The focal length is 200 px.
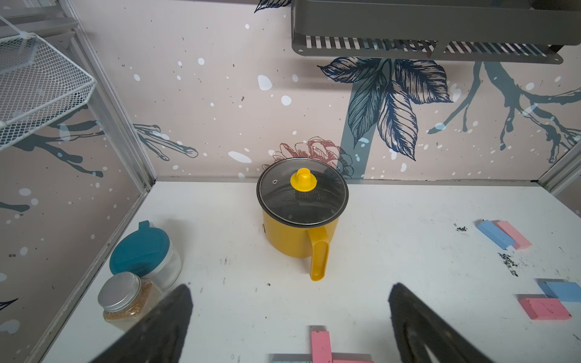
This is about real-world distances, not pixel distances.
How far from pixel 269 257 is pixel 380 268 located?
22.4cm

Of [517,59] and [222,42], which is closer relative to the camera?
[517,59]

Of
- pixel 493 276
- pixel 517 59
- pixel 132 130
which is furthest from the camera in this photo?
pixel 132 130

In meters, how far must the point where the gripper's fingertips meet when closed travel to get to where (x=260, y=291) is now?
0.314

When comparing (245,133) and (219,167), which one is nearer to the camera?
(245,133)

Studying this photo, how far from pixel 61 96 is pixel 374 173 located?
26.80 inches

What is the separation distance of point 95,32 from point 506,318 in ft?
2.914

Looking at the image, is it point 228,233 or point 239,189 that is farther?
point 239,189

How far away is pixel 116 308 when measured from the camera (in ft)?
0.820

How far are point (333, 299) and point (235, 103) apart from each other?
1.429 feet

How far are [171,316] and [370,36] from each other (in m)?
0.325

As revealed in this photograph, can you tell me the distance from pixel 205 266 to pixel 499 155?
818 mm

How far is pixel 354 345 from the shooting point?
0.318 m

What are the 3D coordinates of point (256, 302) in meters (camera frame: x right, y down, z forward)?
(-0.057, 0.206, 0.356)

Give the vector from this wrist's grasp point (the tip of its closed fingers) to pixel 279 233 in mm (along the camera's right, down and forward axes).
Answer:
(-18, 44, 273)

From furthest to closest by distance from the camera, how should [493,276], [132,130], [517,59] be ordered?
[132,130] → [493,276] → [517,59]

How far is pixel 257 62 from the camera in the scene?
429 mm

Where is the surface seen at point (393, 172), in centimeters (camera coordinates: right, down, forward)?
(31.4, -1.5, 61.5)

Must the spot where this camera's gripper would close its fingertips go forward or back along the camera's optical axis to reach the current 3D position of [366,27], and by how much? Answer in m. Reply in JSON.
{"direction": "forward", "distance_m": 0.160}

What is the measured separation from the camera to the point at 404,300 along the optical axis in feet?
0.277

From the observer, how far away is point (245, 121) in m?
0.508

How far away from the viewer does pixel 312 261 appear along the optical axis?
328mm

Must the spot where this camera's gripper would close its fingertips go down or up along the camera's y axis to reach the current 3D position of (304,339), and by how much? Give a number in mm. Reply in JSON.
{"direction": "down", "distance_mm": 190}

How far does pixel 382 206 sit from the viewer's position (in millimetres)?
524

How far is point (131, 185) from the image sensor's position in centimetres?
55.6

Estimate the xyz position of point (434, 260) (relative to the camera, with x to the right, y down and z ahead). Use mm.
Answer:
(302, 162, 424)

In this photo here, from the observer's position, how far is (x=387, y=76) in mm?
454
